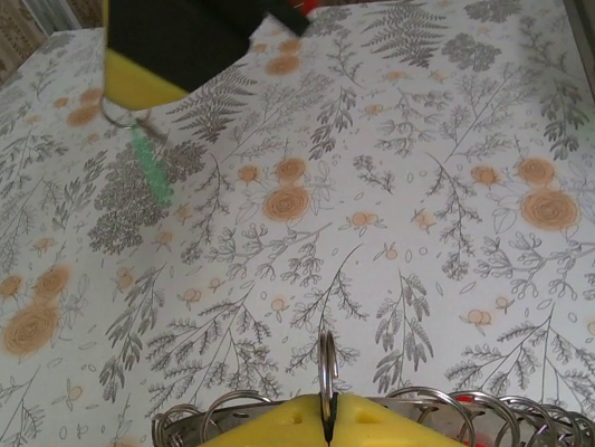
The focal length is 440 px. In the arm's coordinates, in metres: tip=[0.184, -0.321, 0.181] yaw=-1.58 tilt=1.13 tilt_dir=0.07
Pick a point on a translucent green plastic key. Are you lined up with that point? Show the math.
Translucent green plastic key: at (154, 170)
Where the gripper would land if lowered straight down: (328, 418)
Error right in the picture ≈ -0.191 m
Error up in the picture ≈ 0.297 m
Picture right, in the arm's axes = (cos(yaw), sin(yaw)) = (cos(-1.58), sin(-1.58)) = (-0.009, -1.000)
Picture up, in the arm's axes = (-sin(yaw), cos(yaw)) = (1.000, -0.009)
Move = error right · picture right + error up · picture up = -0.191 · (-0.009, -1.000) + 0.297 · (1.000, -0.009) = (0.299, 0.188) m
Goal = tip + move = (0.184, -0.321) + (0.299, 0.188) = (0.483, -0.133) m
Distance to move = √(0.299² + 0.188²) = 0.353 m
Lined up (within 0.02 m)? 0.353 ≥ 0.02, so no
